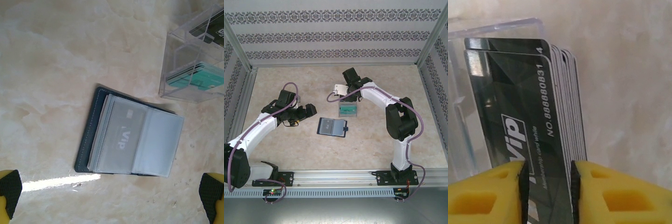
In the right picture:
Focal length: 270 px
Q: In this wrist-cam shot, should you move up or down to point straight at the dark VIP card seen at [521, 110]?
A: In the picture, up.
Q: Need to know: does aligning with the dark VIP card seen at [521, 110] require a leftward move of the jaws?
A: Yep.
